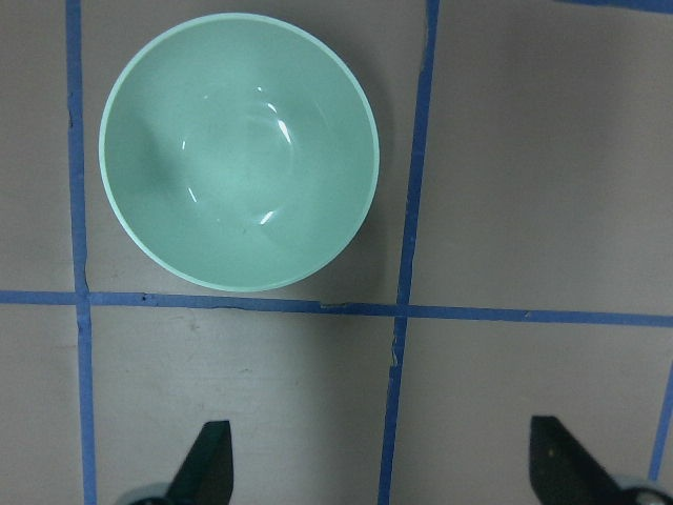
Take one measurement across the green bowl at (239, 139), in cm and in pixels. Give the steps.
Physical span ~ 15.3 cm
Edge pixels: (99, 152), (378, 152)
Span in pixels = 378 - 99 = 279 px
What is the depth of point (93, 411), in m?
0.380
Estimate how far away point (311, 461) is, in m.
0.403
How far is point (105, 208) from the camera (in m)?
0.352
